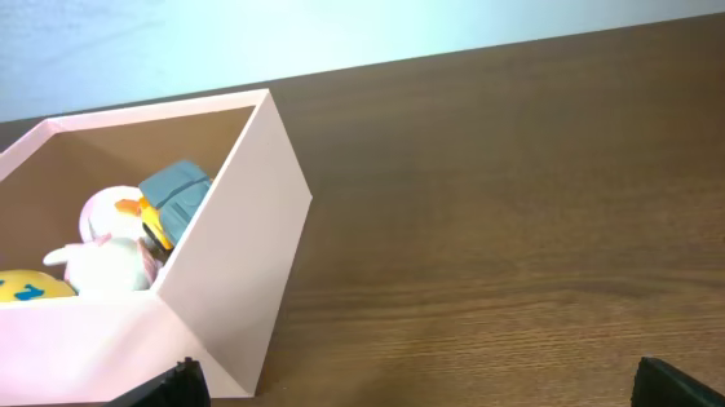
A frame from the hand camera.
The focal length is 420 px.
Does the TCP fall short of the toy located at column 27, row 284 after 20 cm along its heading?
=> No
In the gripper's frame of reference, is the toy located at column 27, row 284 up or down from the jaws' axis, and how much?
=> Move the gripper 6.1 cm down.
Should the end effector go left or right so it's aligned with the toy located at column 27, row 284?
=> Left for the toy located at column 27, row 284.
